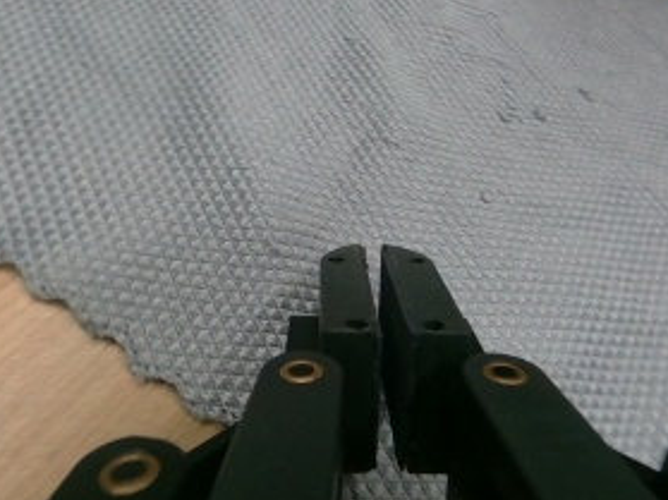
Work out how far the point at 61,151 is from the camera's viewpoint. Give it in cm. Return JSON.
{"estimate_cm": 14.3}

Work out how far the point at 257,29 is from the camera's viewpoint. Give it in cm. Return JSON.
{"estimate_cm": 18.3}

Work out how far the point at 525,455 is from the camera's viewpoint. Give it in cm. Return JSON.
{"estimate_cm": 5.6}

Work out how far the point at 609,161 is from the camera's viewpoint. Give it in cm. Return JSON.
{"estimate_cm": 20.6}

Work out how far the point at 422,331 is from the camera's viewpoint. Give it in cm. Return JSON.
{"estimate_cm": 7.9}

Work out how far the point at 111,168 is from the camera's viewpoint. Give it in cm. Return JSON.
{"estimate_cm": 14.4}

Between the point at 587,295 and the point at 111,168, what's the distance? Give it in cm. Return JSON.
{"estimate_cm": 15.2}

